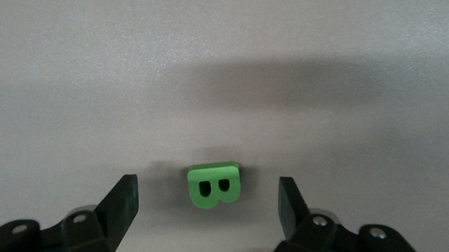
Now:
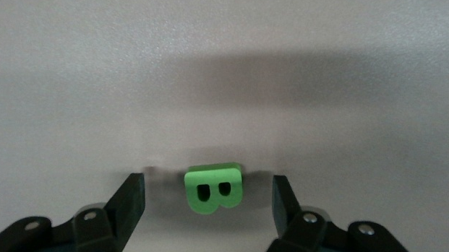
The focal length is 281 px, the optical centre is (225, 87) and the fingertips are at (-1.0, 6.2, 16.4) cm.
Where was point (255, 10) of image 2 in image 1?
[250, 23]
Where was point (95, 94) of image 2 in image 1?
[106, 100]
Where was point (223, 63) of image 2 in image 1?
[221, 71]
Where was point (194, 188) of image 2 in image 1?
[196, 184]
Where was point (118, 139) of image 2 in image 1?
[127, 141]
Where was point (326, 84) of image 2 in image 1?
[315, 88]
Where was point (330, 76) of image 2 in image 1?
[318, 82]
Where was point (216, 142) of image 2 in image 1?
[216, 143]
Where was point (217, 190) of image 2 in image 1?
[217, 186]
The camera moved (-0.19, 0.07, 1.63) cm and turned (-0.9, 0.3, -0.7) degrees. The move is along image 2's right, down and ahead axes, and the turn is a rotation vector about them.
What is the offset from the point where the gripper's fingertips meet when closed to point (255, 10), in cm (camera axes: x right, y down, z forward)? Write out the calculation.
Match in image 1: (250, 23)
Lens distortion: small
With the camera's turn undone = (250, 23) rotated by (0.9, -0.3, 0.7) degrees = (249, 19)
Parallax in y = 19 - 10 = 9 px, too small to triangulate
Estimated depth ≈ 14.9 cm
Right of the camera = (x - centre x) × depth / focal length = (255 - 225) × 14.9 / 281 = 1.6 cm
Down from the camera = (y - centre y) × depth / focal length = (10 - 87) × 14.9 / 281 = -4.1 cm
From the fingertips = (right, down, depth) - fingertips = (1.6, -4.1, 14.9) - (-1.0, 6.2, 16.4) = (2.6, -10.3, -1.5) cm
Is that point where the fingertips would close? no
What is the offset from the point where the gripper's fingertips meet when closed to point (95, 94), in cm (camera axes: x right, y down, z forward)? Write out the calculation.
Match in image 1: (106, 100)
Lens distortion: small
With the camera's turn undone = (106, 100) rotated by (0.9, -0.3, 0.7) degrees = (104, 94)
Parallax in x = 104 - 95 = 9 px, too small to triangulate
Estimated depth ≈ 15.7 cm
Right of the camera = (x - centre x) × depth / focal length = (95 - 225) × 15.7 / 281 = -7.3 cm
Down from the camera = (y - centre y) × depth / focal length = (94 - 87) × 15.7 / 281 = 0.4 cm
From the fingertips = (right, down, depth) - fingertips = (-7.3, 0.4, 15.7) - (-1.0, 6.2, 16.4) = (-6.3, -5.8, -0.7) cm
Is that point where the fingertips would close? no
